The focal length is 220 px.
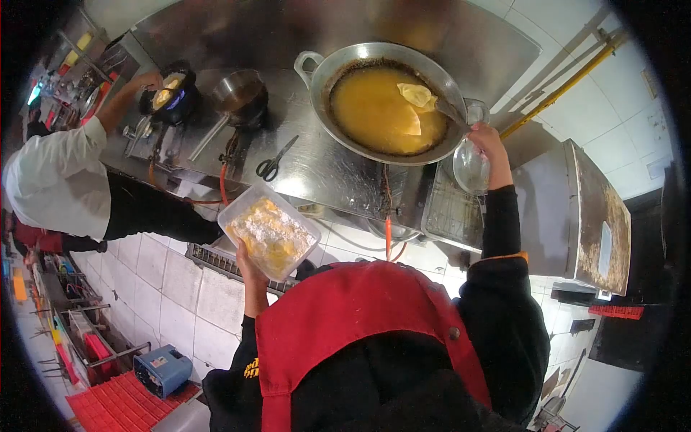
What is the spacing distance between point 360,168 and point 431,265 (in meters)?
0.946

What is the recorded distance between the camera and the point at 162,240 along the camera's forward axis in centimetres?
133.3

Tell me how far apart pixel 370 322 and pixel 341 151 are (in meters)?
0.671

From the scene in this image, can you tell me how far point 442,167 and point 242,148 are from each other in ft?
2.470

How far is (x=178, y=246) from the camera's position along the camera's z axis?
133.7cm

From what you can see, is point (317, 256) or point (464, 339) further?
point (317, 256)

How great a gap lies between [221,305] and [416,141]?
4.809ft

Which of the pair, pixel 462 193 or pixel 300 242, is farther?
pixel 462 193

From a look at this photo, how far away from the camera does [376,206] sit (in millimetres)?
721

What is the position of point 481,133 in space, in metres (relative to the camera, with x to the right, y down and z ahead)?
(0.288, -0.173, 0.366)

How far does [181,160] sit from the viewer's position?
0.789 metres

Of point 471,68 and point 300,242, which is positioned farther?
point 471,68

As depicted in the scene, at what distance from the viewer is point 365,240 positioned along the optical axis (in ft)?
4.534

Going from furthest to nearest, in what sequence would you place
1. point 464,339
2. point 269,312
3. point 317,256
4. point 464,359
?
point 317,256 > point 269,312 > point 464,339 > point 464,359

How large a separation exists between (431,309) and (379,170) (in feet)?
1.936

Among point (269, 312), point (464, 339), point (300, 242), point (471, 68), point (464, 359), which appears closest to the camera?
point (464, 359)

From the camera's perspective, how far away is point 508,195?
1.051 ft

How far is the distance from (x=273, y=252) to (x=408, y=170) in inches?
20.79

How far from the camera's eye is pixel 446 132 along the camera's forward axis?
0.575 meters

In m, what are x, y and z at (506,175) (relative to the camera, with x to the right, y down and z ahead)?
(0.316, -0.080, 0.331)

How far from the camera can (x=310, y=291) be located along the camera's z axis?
27.7 centimetres

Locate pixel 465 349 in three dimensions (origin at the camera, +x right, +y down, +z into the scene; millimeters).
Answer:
(119, 127, 160)

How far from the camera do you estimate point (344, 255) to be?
4.403ft
